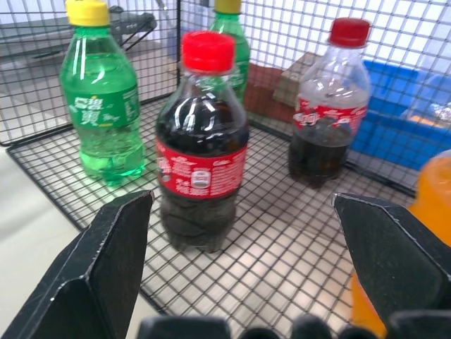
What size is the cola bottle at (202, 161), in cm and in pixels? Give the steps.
True size: about 16.3 cm
Endpoints: (202, 32), (202, 249)
Size in the image = 249 - 32 = 217 px
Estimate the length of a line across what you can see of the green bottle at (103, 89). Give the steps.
True size: about 6.4 cm
Endpoints: (66, 99), (137, 81)
Size in the image = sqrt((137 - 66)^2 + (99 - 81)^2) = 73 px
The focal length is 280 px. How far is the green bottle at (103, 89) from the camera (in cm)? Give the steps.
Distance = focal length * true size / size in the image = 280 * 6.4 / 73 = 24.5 cm
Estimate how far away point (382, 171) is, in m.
0.329
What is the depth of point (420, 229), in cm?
6.9
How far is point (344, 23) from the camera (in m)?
0.235
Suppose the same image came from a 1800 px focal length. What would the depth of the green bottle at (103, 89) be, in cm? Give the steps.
Distance = focal length * true size / size in the image = 1800 * 6.4 / 73 = 157.8 cm
